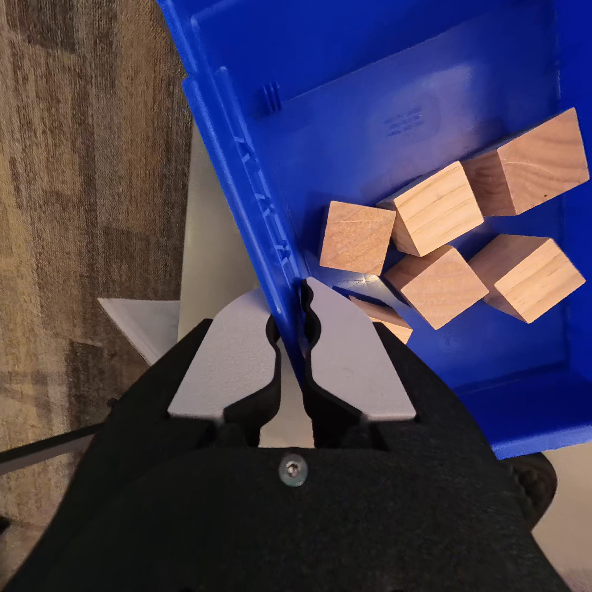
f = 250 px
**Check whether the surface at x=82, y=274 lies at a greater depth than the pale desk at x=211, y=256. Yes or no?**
Yes

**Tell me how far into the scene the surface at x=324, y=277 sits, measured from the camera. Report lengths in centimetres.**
19.1 cm

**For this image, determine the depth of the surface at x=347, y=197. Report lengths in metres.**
0.174 m

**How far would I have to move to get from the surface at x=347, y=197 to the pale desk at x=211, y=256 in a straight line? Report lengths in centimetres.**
11.1 cm

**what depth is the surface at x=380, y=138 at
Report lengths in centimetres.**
16.4 cm

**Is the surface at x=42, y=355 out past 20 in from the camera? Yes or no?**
Yes

